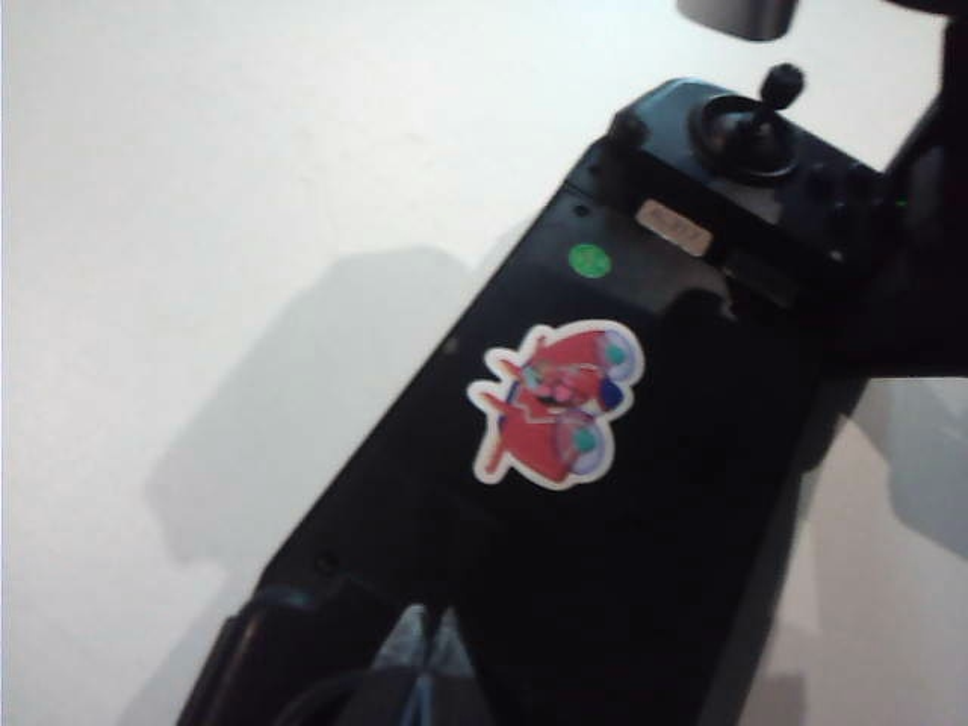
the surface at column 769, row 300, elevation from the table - 3.0 cm
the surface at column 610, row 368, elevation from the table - 2.8 cm
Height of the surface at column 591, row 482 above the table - 2.8 cm
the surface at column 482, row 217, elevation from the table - 0.0 cm
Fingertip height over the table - 5.6 cm
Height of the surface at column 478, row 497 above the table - 2.7 cm
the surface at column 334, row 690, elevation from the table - 3.6 cm
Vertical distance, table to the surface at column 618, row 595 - 2.9 cm
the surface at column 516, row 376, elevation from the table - 2.6 cm
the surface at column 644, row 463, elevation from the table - 2.8 cm
